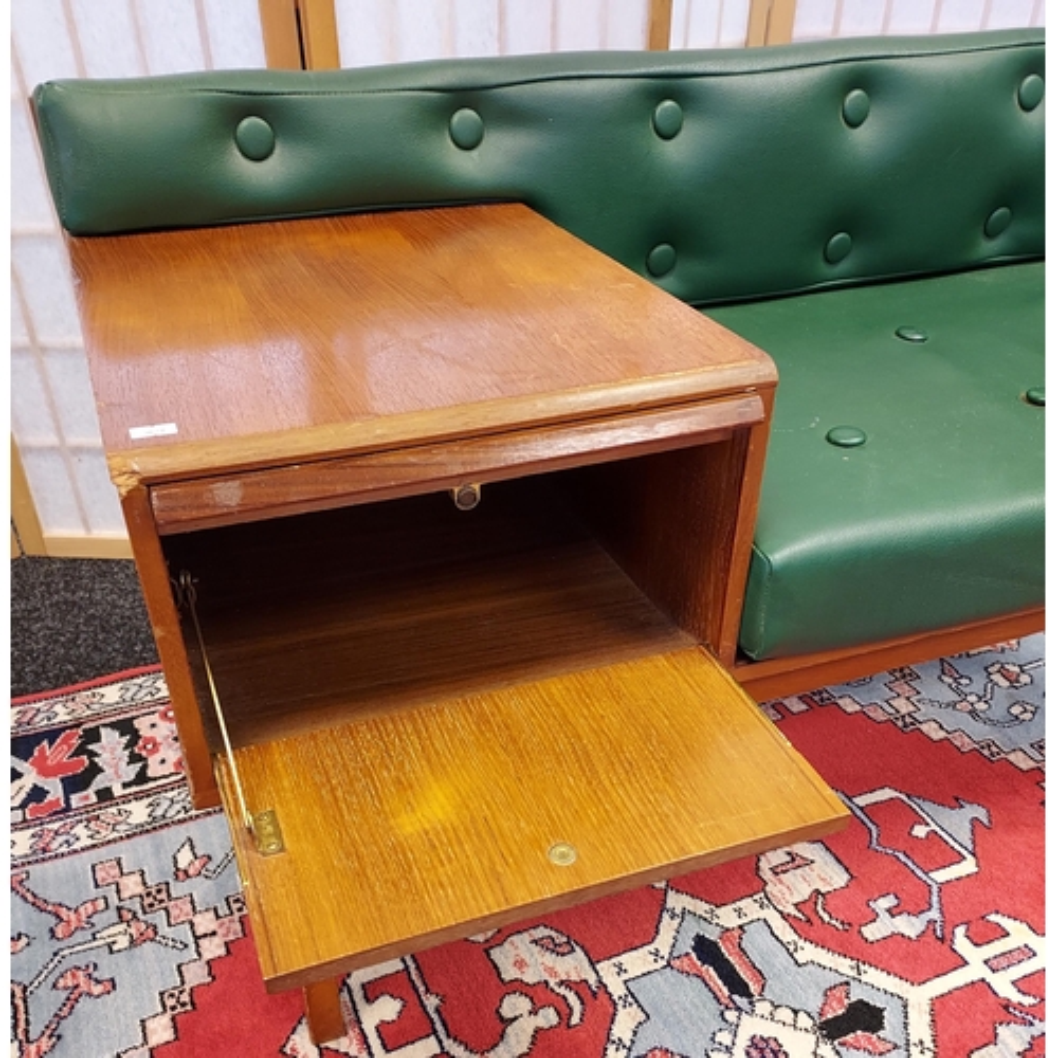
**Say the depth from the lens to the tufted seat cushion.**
1.49 m

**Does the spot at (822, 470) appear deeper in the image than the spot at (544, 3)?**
no

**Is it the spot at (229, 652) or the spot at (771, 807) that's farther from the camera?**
the spot at (229, 652)

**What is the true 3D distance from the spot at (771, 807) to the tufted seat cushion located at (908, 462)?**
0.43 m

